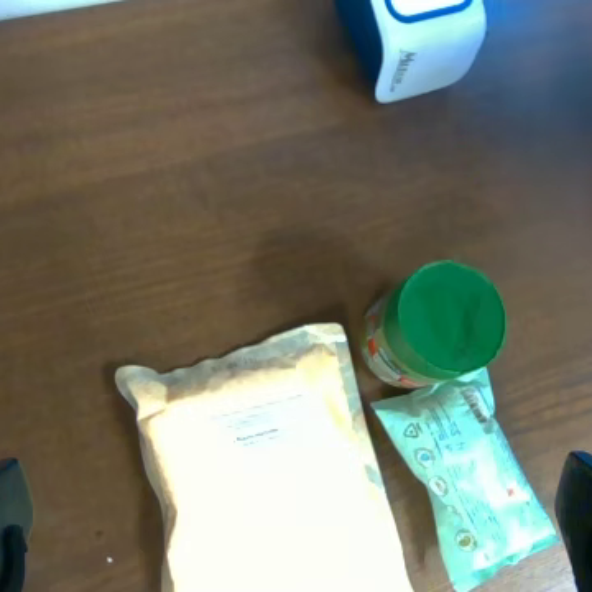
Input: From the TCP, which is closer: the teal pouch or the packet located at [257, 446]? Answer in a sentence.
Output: Go with the packet.
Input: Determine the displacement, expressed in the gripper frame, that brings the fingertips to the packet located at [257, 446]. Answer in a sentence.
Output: It's 2.4 cm to the left, 15.2 cm down and 18.1 cm forward in the gripper's frame.
